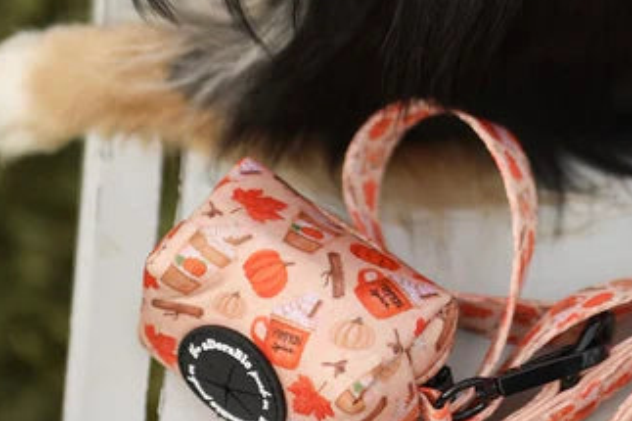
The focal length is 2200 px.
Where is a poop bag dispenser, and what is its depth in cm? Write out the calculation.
Position in the image: (294, 324)
Edge pixels: (169, 233), (419, 414)
Span in the image = √((419 − 169)² + (414 − 233)²) = 309 px
Actual span ≈ 8.9 cm
Distance = focal length × actual span ÷ span in the image = 2200 × 8.9 ÷ 309 = 63.4 cm
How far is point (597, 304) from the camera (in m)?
0.67
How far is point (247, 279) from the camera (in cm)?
63.2
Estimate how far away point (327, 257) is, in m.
0.64
